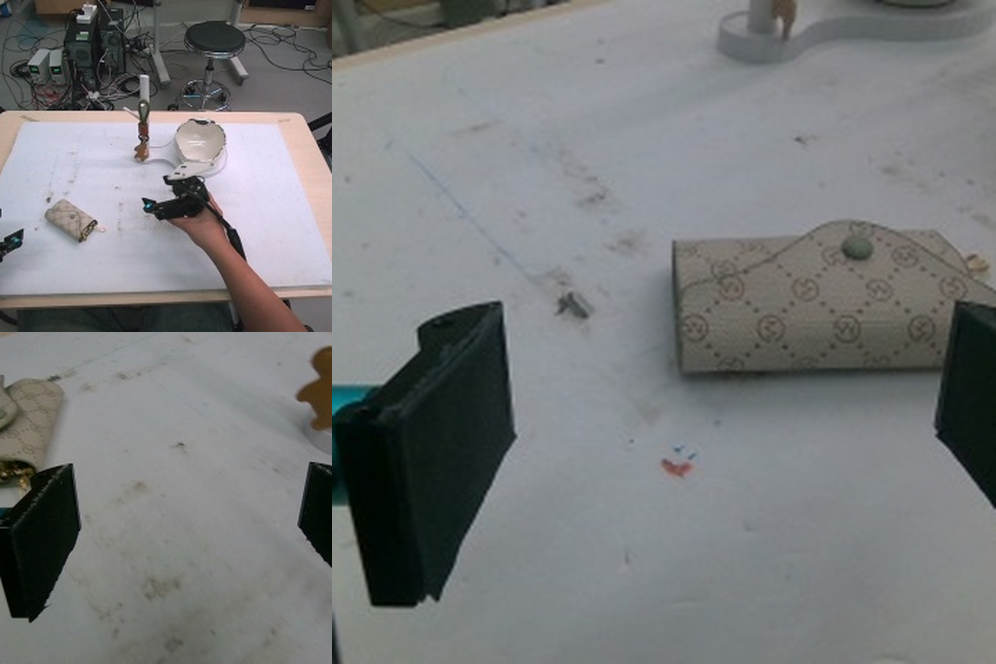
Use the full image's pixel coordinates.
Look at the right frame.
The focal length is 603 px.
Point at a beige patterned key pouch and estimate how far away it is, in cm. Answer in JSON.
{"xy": [825, 299], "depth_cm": 19.5}
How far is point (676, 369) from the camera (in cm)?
21.0
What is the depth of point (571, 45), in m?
0.41
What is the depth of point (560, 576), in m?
0.16
